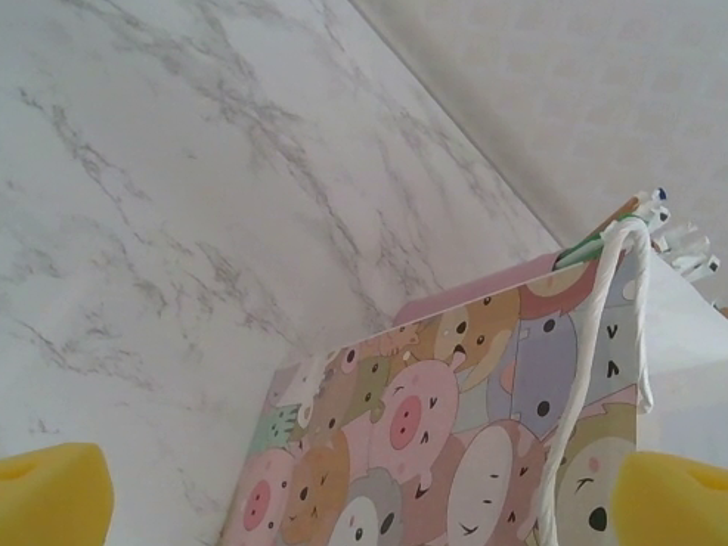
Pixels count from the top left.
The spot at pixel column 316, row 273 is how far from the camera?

about 18.2 inches

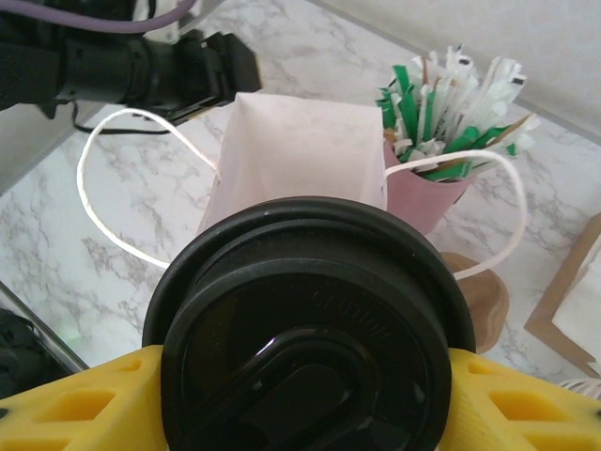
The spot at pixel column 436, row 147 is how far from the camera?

about 13.2 inches

